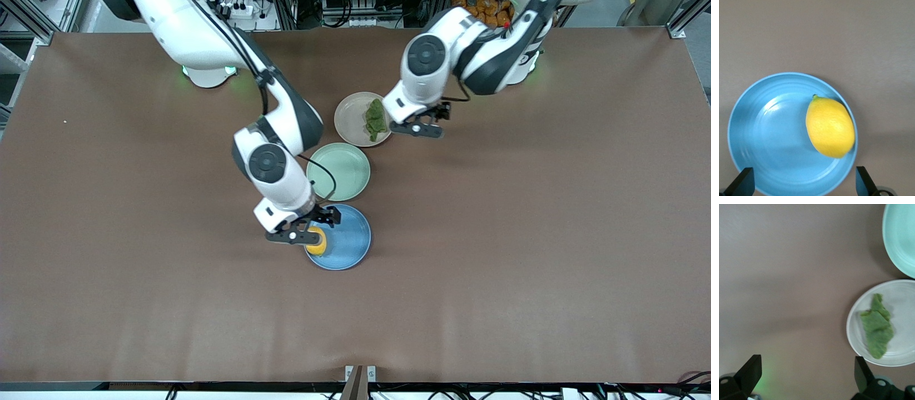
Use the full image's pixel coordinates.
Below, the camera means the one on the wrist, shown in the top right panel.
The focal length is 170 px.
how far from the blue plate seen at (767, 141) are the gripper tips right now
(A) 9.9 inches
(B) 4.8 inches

(B) 4.8 inches

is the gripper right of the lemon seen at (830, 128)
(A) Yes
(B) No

(B) No

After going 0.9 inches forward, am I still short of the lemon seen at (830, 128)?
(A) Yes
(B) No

(A) Yes

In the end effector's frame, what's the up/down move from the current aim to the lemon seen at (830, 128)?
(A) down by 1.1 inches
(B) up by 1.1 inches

(B) up by 1.1 inches

